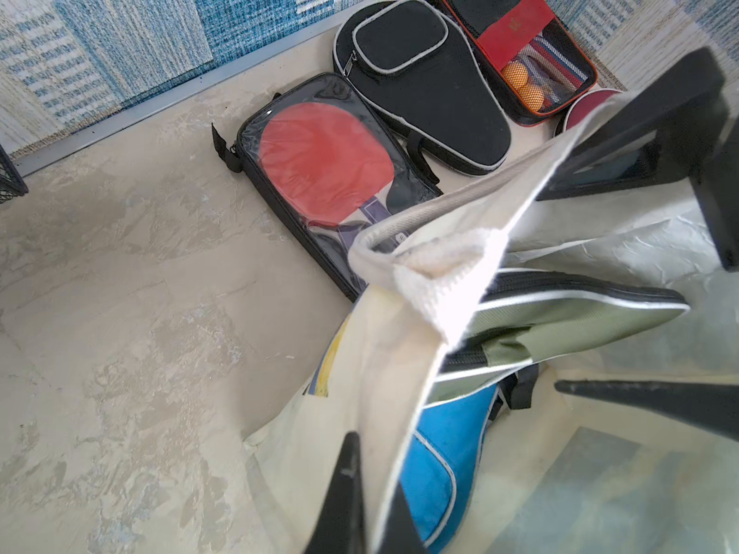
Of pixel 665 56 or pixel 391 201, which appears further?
pixel 665 56

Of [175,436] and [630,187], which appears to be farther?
[175,436]

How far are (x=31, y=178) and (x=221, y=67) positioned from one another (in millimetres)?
254

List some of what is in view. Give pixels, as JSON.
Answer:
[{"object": "olive case", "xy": [561, 316]}, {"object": "bag", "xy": [370, 364]}]

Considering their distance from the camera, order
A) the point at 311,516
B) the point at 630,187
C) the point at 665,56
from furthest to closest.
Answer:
the point at 665,56, the point at 630,187, the point at 311,516

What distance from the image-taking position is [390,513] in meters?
0.066

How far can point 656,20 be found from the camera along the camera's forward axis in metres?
0.482

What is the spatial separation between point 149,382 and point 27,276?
16.3cm

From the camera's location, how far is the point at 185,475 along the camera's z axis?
11.82 inches

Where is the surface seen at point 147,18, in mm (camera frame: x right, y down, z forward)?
(-246, -269, 334)

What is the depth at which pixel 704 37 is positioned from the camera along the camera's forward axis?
45.5 centimetres

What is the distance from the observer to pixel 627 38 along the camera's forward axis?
1.706 ft

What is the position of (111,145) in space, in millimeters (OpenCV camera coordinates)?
(-303, -146, 357)

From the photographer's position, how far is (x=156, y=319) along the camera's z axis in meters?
0.324

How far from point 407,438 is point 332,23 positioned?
0.575m

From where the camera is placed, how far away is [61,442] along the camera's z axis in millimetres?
288

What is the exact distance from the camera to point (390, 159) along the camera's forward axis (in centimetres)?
39.4

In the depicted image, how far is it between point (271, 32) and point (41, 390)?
493 millimetres
